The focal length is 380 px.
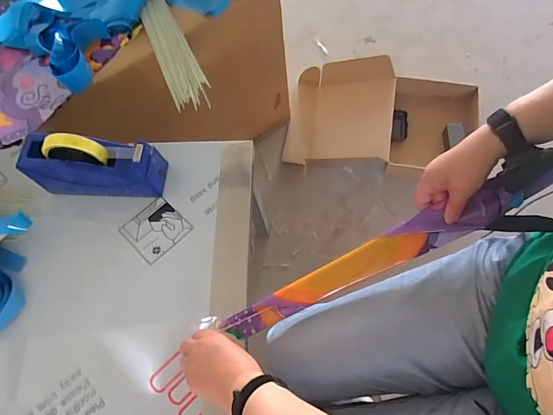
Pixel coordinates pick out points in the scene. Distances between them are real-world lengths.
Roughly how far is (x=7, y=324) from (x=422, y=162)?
1.099 meters

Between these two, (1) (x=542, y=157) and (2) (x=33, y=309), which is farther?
(2) (x=33, y=309)

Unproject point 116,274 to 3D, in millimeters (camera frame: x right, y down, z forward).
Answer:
(-254, 107, 621)

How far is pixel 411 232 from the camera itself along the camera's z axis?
50.9cm

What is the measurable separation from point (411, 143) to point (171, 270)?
894 mm

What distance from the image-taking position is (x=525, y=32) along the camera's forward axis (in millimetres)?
1243

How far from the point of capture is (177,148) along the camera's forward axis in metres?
0.712

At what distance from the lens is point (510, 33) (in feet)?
4.089

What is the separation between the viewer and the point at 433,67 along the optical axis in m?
1.274

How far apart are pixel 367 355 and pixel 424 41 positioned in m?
1.191

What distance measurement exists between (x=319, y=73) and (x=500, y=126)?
87.6 centimetres

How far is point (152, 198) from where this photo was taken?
2.206 ft

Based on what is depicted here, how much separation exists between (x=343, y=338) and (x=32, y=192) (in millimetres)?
584

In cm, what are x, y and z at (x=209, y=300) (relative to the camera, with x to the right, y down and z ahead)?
(-10.4, 14.5, 59.8)

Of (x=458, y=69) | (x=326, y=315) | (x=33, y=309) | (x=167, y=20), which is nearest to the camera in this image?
(x=326, y=315)

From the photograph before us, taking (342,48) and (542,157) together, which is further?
(342,48)

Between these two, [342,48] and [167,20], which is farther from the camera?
[342,48]

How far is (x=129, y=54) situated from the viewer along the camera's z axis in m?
0.741

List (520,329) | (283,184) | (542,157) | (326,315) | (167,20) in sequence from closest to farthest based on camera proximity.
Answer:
(520,329)
(542,157)
(326,315)
(167,20)
(283,184)

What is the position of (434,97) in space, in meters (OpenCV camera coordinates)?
(0.498, -0.345, 1.161)

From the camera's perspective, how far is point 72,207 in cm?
67.8

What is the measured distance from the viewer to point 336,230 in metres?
1.111

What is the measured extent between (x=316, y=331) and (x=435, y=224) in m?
0.220
